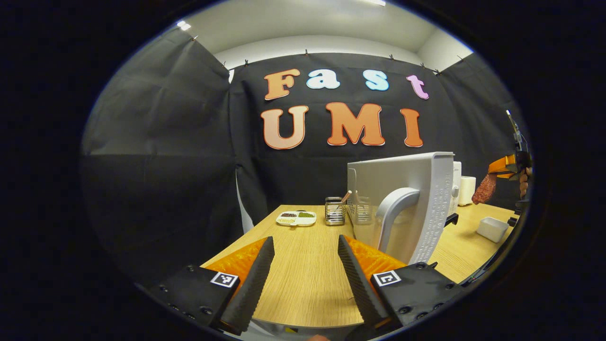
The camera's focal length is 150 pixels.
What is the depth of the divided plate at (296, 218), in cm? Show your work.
True span: about 16.6 cm
Opposite edges: (276, 218), (316, 218)
Apparent span = 316 - 276 = 40 px
Depth = focal length * true span / apparent span = 150 * 16.6 / 40 = 62.2 cm
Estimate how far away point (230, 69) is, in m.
0.997
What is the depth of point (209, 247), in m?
0.655
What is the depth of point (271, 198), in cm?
104.3
